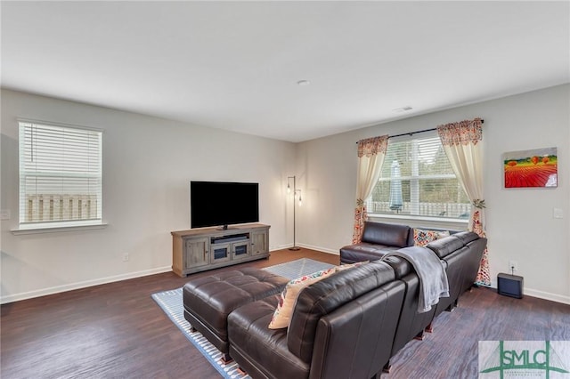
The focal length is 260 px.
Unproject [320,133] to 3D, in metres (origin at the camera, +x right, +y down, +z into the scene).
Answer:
(0.76, -1.22, 5.59)

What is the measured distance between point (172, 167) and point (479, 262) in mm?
4846

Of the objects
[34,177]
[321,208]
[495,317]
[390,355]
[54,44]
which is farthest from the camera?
[321,208]

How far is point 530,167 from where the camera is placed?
11.0 feet

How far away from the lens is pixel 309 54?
244 centimetres

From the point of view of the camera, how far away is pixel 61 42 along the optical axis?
7.22ft

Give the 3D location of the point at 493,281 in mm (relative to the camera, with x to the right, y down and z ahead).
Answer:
(2936, 1296, 3641)

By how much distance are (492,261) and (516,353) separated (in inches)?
71.5

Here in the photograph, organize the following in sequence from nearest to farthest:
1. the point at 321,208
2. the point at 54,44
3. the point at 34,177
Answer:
the point at 54,44
the point at 34,177
the point at 321,208

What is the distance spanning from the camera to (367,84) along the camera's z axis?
3.14 m

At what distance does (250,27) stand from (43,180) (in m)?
3.49

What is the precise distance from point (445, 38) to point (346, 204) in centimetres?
363

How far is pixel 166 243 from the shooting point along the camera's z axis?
4.47 meters

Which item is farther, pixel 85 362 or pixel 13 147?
pixel 13 147

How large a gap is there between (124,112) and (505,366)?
212 inches

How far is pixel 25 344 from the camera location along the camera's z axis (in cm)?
232

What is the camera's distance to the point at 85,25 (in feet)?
6.52

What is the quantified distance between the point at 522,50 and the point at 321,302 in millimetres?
2926

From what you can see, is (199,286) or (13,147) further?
(13,147)

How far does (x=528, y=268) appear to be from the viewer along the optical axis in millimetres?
3365

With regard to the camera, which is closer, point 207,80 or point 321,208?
point 207,80

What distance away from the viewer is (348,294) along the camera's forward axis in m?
1.39

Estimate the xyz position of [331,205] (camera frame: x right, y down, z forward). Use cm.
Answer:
(103, 34, 572)
